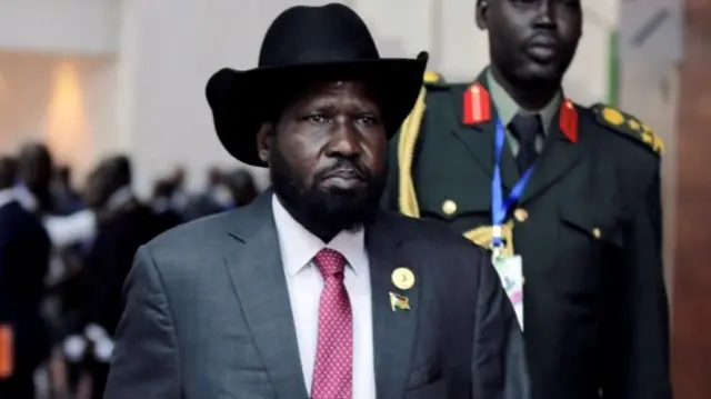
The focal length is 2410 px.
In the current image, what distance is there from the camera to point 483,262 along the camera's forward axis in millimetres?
3457

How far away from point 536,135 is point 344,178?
136cm

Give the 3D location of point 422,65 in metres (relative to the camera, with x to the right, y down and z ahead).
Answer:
(0.10, -0.19, 3.47)

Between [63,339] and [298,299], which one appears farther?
[63,339]

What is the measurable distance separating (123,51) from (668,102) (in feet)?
33.1

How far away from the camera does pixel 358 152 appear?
3191 mm

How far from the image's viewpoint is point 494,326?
3391mm

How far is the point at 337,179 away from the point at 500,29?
4.23ft

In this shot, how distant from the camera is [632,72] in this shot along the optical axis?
26.1 feet

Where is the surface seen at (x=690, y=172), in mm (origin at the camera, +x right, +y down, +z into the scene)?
(1011, -80, 7285)

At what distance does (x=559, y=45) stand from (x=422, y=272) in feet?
3.47

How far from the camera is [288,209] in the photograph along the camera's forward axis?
3363 mm

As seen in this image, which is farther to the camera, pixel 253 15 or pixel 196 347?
pixel 253 15

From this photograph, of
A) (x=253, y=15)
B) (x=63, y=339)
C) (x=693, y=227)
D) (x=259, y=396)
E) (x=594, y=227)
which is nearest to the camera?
(x=259, y=396)

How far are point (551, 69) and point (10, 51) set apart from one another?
14635mm

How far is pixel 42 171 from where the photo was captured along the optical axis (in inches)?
365

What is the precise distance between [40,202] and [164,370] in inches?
243

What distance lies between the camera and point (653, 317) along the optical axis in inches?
176

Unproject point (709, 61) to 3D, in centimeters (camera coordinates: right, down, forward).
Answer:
(104, -41, 713)

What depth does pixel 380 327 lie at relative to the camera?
324 cm

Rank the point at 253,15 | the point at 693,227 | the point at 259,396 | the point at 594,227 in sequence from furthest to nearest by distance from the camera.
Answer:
the point at 253,15 > the point at 693,227 > the point at 594,227 > the point at 259,396

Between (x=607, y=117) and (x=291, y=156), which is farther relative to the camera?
(x=607, y=117)

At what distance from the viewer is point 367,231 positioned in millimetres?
3459
